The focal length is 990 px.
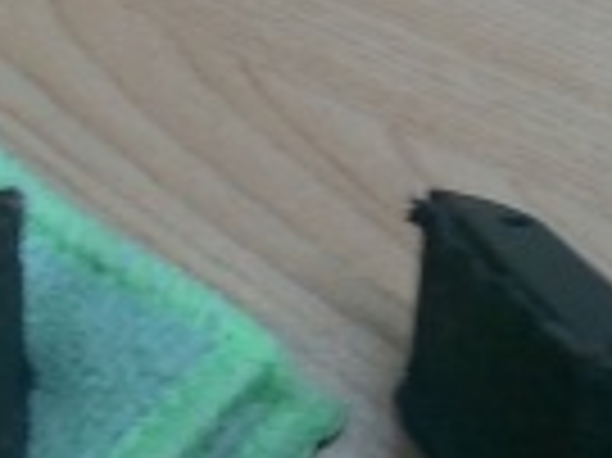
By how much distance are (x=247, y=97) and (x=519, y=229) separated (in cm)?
5.2

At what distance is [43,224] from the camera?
0.326 ft

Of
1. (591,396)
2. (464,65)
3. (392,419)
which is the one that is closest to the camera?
(591,396)

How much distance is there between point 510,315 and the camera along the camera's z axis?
3.14 inches

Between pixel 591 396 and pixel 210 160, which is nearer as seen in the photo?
pixel 591 396

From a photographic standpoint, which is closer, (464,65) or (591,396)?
(591,396)

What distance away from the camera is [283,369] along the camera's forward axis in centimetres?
10.5

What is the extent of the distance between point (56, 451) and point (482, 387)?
37 millimetres

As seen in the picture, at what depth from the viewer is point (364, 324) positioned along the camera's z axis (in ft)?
0.38

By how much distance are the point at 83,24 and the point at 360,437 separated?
69mm

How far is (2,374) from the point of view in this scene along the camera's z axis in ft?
0.25

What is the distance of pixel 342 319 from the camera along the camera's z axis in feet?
0.38

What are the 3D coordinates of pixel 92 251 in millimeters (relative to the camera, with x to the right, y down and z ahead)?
(-22, 2, 98)

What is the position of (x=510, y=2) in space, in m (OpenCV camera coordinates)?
(0.028, -0.032, 0.145)

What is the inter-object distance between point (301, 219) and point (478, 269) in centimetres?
4.1

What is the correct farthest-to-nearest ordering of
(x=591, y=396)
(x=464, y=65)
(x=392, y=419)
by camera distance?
(x=464, y=65) → (x=392, y=419) → (x=591, y=396)

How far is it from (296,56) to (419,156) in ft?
0.07

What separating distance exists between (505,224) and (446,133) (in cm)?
4.3

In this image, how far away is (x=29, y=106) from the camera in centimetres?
12.8

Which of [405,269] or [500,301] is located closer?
[500,301]

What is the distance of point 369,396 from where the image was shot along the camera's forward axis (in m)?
0.11

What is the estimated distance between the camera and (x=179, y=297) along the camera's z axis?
96mm

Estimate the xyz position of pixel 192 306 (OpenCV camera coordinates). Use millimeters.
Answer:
(-11, 8, 96)
